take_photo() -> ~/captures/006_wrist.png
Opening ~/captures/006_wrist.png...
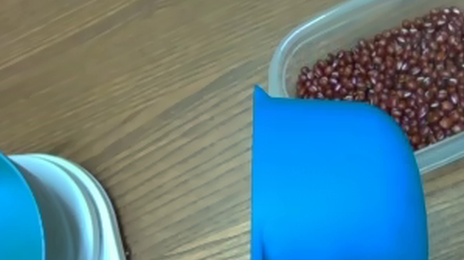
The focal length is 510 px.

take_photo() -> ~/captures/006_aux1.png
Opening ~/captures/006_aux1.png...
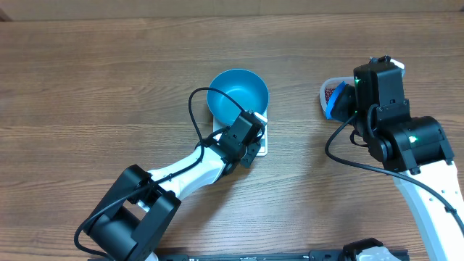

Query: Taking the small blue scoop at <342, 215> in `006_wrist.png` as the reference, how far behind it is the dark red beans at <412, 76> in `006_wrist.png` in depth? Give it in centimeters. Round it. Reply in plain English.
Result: Measured from the camera, the dark red beans at <412, 76> in `006_wrist.png` sits behind the small blue scoop at <342, 215> in `006_wrist.png` by 23 cm.
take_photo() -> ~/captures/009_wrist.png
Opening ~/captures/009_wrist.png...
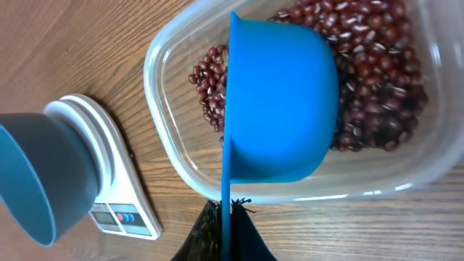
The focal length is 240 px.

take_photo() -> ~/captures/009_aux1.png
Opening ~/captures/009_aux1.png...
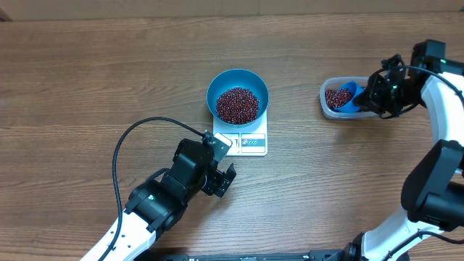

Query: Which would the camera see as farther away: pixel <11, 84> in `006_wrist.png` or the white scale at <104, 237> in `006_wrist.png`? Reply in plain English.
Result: For pixel <11, 84> in `006_wrist.png` versus the white scale at <104, 237> in `006_wrist.png`, the deeper object is pixel <11, 84> in `006_wrist.png`.
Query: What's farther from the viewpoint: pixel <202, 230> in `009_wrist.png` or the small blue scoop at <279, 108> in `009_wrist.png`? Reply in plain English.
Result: Seen from the camera, of pixel <202, 230> in `009_wrist.png` and the small blue scoop at <279, 108> in `009_wrist.png` the further one is the small blue scoop at <279, 108> in `009_wrist.png`.
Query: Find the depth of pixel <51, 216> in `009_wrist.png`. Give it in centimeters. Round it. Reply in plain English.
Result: The distance from the camera to pixel <51, 216> in `009_wrist.png` is 23 cm.
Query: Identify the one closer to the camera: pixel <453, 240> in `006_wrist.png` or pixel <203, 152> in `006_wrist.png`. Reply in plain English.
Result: Of pixel <453, 240> in `006_wrist.png` and pixel <203, 152> in `006_wrist.png`, the one in front from the camera's view is pixel <453, 240> in `006_wrist.png`.
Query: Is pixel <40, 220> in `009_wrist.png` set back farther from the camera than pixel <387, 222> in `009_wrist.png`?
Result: yes
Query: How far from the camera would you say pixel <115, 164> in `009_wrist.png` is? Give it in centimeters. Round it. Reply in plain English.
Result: Seen from the camera, pixel <115, 164> in `009_wrist.png` lies at a depth of 30 cm.
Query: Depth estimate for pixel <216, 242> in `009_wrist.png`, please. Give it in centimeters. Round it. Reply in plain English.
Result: Looking through the camera, pixel <216, 242> in `009_wrist.png` is about 6 cm away.
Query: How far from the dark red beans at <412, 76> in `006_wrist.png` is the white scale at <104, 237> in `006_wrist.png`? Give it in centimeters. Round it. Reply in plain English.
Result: The real-world distance between the white scale at <104, 237> in `006_wrist.png` and the dark red beans at <412, 76> in `006_wrist.png` is approximately 25 cm.
